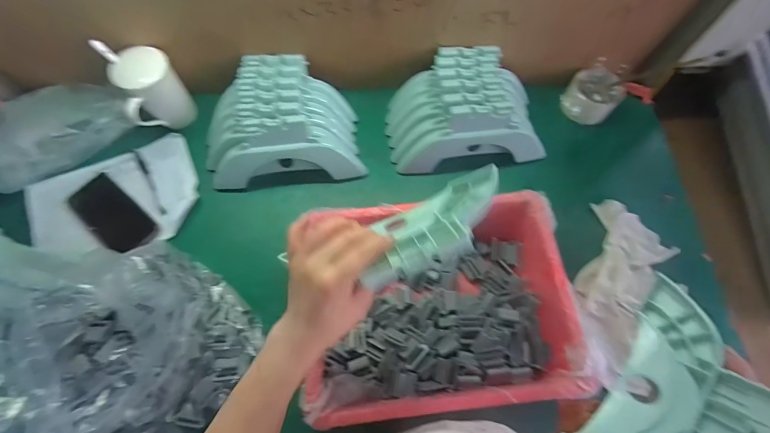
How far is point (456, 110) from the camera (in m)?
0.545
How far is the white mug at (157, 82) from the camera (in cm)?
59.9
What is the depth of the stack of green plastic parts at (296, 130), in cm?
59.7
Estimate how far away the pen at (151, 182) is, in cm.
61.1
